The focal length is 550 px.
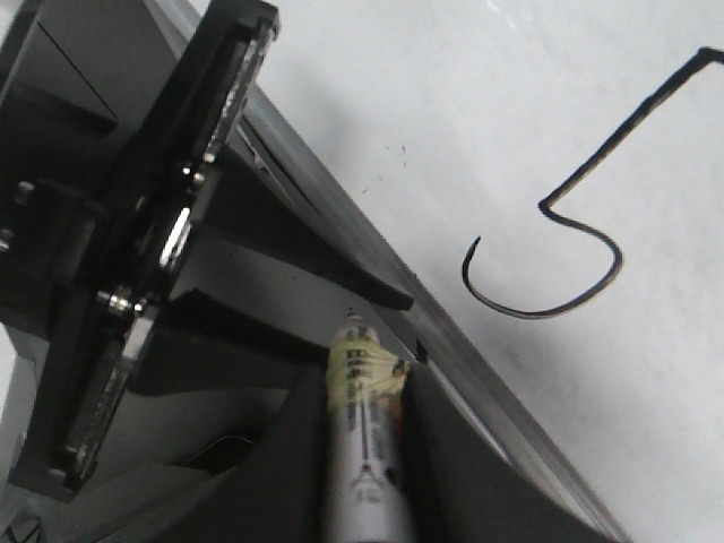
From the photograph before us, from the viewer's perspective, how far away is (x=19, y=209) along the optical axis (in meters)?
0.137

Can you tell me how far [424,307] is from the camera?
263 mm

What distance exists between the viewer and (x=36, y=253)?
138mm

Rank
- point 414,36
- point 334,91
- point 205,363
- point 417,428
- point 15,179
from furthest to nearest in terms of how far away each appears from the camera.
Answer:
point 334,91
point 414,36
point 205,363
point 15,179
point 417,428

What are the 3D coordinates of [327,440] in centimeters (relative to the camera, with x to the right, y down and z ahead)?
(-0.6, 3.0, 9.2)

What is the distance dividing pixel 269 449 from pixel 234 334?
3.35 inches

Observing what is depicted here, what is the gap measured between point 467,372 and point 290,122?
0.532 ft

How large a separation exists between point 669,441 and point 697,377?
0.028m

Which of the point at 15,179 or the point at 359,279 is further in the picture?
the point at 359,279

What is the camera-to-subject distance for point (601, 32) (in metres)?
0.193

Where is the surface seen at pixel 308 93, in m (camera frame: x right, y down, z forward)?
(-0.031, -0.088, 0.292)

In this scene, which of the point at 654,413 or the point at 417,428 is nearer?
the point at 417,428

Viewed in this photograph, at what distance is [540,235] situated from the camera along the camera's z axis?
22.0 cm

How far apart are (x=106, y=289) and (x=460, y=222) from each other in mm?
147

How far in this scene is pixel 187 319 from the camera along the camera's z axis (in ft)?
0.521

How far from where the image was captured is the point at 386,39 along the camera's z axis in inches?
9.91

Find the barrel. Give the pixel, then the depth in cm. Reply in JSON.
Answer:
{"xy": [362, 454], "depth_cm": 8.7}

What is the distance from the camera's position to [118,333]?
0.156m
